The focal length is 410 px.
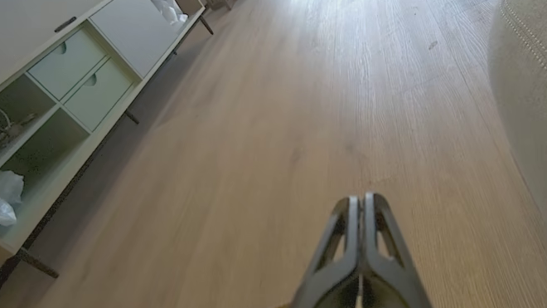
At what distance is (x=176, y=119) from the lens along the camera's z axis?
1856mm

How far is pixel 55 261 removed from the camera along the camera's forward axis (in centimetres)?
149.2

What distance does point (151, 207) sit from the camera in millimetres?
1366

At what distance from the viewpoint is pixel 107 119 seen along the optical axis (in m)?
1.724

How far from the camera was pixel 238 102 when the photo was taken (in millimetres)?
1598

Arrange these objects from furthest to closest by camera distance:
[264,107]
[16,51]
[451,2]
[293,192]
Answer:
[16,51]
[264,107]
[451,2]
[293,192]

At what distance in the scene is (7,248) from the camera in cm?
124.5

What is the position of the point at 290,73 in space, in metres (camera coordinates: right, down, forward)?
(0.064, -0.293, 1.510)

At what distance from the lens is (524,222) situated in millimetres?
562

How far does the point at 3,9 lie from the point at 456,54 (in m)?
1.808

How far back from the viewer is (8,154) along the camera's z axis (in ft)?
4.546

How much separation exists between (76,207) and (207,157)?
0.652m

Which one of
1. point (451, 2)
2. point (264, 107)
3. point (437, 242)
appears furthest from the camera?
point (264, 107)

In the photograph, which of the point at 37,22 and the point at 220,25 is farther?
the point at 220,25

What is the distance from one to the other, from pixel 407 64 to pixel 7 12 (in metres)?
1.668

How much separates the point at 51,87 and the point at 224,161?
0.705 meters

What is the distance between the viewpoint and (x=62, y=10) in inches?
83.27

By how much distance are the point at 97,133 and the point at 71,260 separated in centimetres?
46.4

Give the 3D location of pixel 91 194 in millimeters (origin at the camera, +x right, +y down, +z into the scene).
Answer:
(-686, 155, 1754)

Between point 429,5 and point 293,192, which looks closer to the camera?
point 293,192

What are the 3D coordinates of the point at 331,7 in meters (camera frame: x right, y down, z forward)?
(0.256, -0.659, 1.815)

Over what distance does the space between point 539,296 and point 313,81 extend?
0.994m

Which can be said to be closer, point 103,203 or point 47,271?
point 47,271
